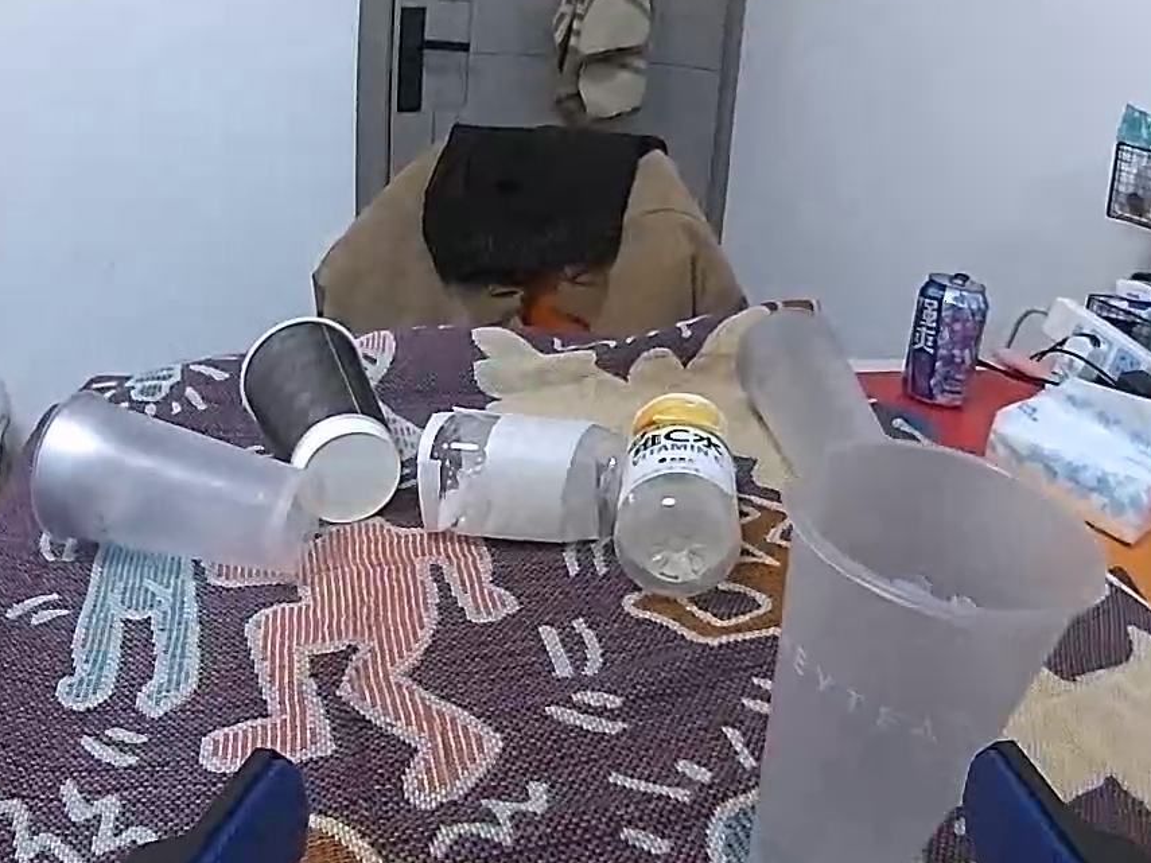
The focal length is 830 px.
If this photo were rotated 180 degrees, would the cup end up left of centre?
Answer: yes
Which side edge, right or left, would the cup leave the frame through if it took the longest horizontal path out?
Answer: left
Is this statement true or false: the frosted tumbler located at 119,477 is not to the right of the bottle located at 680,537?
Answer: true
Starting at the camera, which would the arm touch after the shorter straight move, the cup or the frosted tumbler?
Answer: the frosted tumbler
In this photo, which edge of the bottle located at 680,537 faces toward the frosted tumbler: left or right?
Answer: left
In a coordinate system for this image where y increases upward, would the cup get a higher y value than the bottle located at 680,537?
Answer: yes
